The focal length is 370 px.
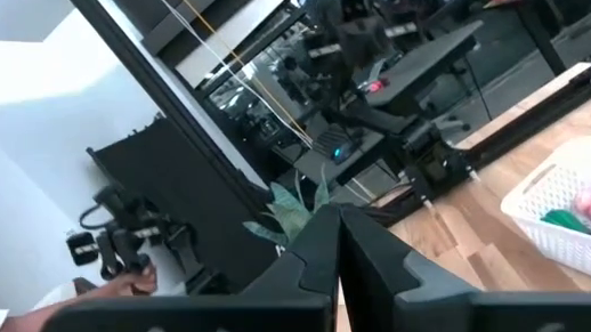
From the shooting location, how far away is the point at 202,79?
3.647 meters

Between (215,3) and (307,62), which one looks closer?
(307,62)

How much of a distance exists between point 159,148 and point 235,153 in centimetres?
81.9

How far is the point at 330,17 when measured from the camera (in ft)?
1.961

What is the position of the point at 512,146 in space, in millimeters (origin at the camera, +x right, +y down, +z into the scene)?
(435, -39, 724)

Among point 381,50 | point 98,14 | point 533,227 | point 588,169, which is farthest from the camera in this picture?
point 98,14

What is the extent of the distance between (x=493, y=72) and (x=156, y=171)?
10.472ft

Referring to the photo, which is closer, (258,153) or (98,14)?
(98,14)

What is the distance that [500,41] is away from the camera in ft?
11.017

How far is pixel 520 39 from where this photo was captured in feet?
10.983

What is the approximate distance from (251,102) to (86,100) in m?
1.470

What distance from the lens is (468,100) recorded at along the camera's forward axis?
3.538 metres

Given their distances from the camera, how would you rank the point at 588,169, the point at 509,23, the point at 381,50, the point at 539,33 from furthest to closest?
the point at 509,23
the point at 539,33
the point at 381,50
the point at 588,169

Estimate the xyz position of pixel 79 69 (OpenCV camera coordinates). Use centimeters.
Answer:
(-189.5, -85.2, 325.3)

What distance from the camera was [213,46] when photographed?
3583 mm

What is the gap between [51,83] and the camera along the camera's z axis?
10.177 feet

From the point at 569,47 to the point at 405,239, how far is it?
142.27 inches

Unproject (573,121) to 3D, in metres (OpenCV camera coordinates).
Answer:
(0.511, -0.082, 0.658)

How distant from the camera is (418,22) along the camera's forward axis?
58.2 cm

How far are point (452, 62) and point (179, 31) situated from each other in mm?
2945

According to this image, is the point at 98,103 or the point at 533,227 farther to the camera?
the point at 98,103

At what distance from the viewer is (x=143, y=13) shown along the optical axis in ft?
11.407

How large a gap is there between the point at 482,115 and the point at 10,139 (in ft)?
12.000
